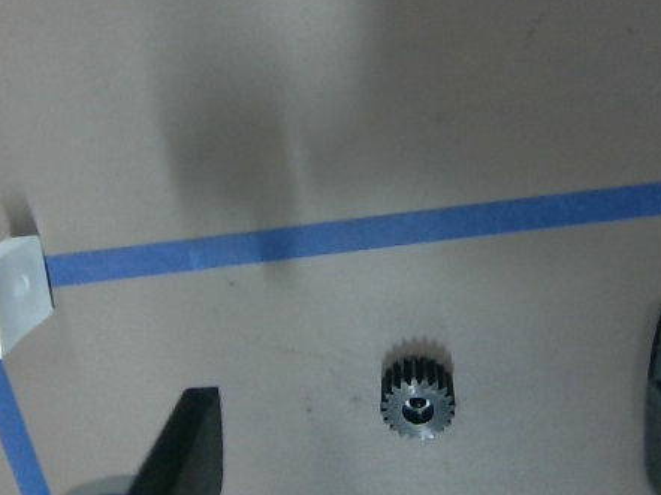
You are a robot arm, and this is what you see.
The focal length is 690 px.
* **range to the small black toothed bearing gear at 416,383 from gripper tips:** 39 millimetres
